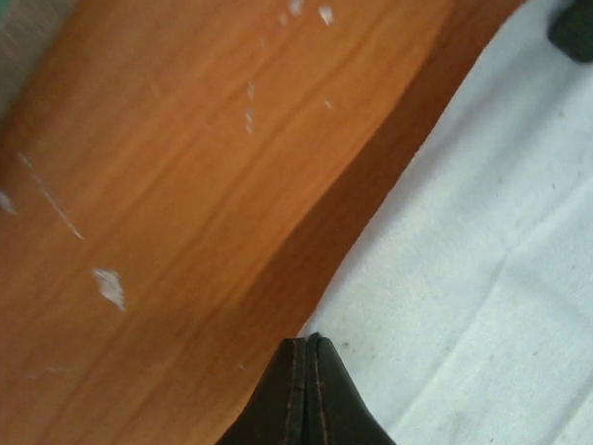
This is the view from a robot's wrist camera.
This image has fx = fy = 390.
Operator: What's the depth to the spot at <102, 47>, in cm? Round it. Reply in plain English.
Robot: The spot at <102, 47> sits 11 cm from the camera.
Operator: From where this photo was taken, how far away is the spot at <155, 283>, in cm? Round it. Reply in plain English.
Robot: The scene depth at the spot at <155, 283> is 11 cm.
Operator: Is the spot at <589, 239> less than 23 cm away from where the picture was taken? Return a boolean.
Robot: True
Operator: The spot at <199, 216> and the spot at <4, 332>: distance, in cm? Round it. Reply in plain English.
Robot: The 3D distance between the spot at <199, 216> and the spot at <4, 332> comes to 6 cm.
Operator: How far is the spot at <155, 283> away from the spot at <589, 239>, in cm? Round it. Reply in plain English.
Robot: The 3D distance between the spot at <155, 283> and the spot at <589, 239> comes to 13 cm.
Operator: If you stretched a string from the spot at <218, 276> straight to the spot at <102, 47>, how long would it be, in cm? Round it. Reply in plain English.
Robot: The straight-line distance between the spot at <218, 276> and the spot at <102, 47> is 7 cm.
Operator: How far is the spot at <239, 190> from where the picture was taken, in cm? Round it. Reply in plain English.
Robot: The spot at <239, 190> appears at a camera distance of 11 cm.
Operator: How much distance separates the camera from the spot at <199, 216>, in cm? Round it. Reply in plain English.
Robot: The spot at <199, 216> is at a depth of 11 cm.
